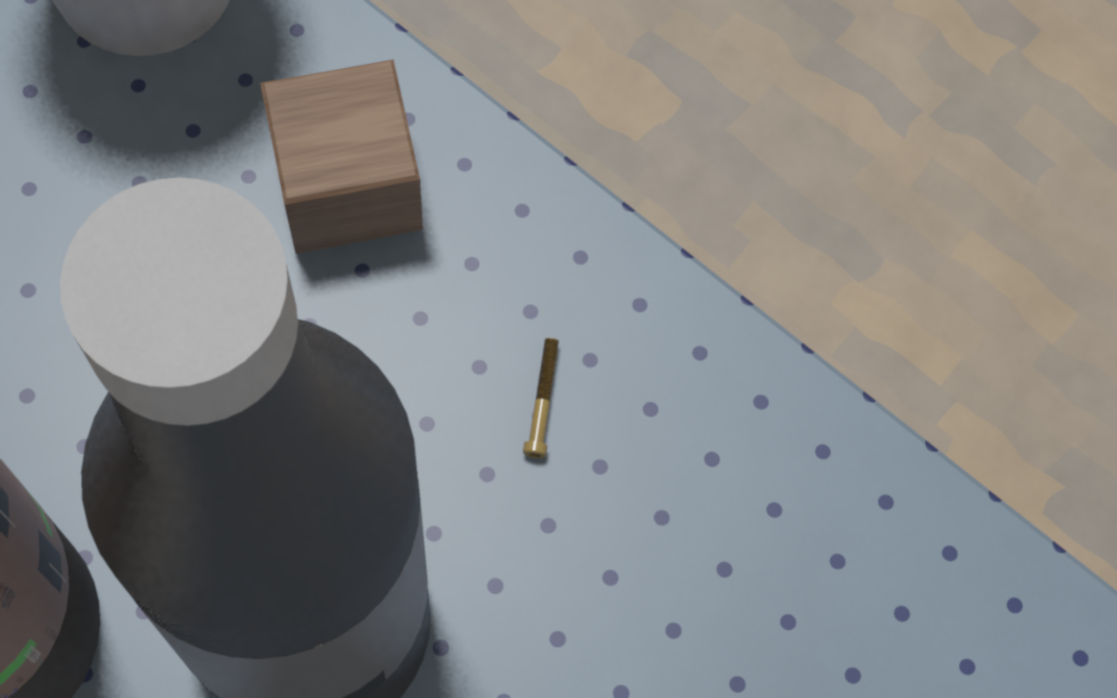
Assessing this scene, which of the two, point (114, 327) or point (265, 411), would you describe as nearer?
point (114, 327)

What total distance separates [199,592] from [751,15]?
1.18 m

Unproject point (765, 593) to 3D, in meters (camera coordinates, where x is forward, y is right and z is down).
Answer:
(0.477, 0.052, 0.062)

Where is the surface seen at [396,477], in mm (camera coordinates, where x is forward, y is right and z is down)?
(332, -28, 23)

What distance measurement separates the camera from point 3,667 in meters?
0.40

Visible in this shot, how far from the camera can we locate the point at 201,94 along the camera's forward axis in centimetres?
51.6

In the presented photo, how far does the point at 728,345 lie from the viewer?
499 mm

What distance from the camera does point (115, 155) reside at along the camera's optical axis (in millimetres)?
509

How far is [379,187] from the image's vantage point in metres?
0.47

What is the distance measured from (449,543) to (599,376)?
0.06 metres

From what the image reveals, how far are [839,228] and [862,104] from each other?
0.10 metres

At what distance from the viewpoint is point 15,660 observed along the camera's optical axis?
1.330 ft

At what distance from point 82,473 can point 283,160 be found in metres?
0.15

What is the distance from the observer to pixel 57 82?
0.52 meters

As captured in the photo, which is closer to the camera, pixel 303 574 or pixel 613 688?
pixel 303 574

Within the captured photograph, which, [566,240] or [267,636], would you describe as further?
[566,240]

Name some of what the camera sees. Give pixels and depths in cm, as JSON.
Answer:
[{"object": "bottle", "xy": [243, 455], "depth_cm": 28.1}]

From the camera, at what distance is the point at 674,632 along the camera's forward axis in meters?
0.47
